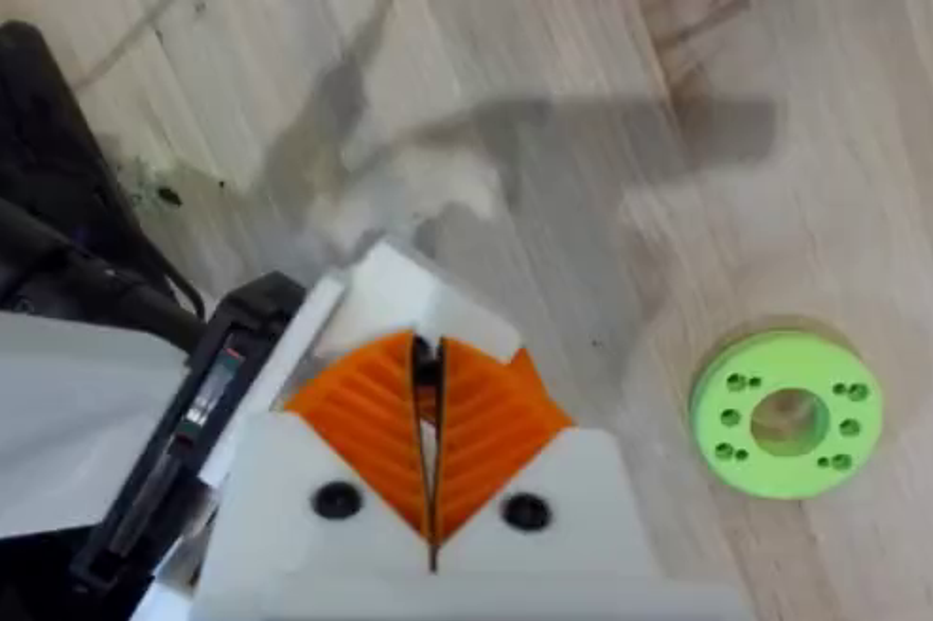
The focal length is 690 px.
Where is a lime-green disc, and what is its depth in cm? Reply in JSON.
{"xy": [784, 413], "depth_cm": 36.8}
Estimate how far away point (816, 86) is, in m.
0.33
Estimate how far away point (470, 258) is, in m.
0.37
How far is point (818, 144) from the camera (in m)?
0.34
